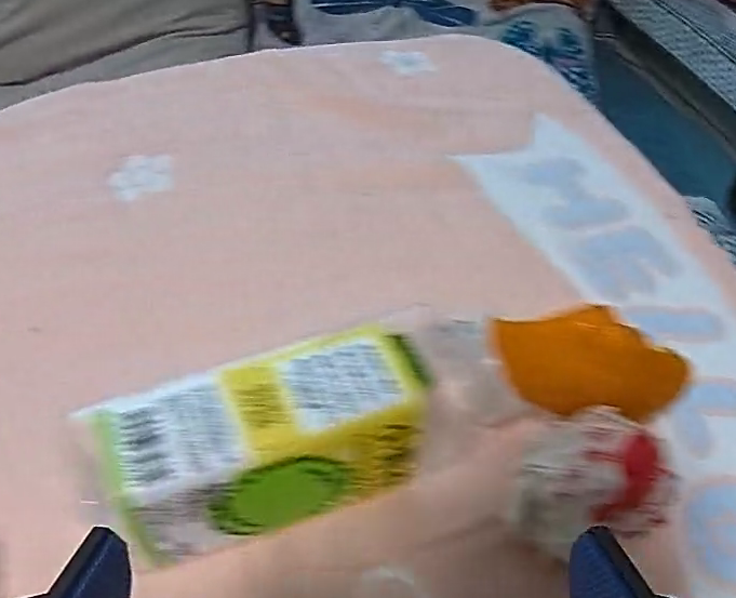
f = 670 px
**Question:** The orange wrapper at pixel (591, 359) and the surface at (52, 159): which one is nearer to the camera?
**Answer:** The orange wrapper at pixel (591, 359) is nearer the lens.

**Question:** The red-and-white crumpled wrapper at pixel (600, 489) and the surface at (487, 417): which one is nearer to the camera?
**Answer:** The red-and-white crumpled wrapper at pixel (600, 489) is nearer the lens.

**Question:** The surface at (40, 253) and the yellow-green juice carton at pixel (264, 439): which one is nearer to the camera?
**Answer:** The yellow-green juice carton at pixel (264, 439) is nearer the lens.

**Question:** i need the depth for the surface at (266, 363)
A rough figure will do.
**Answer:** Maybe 0.21 m.

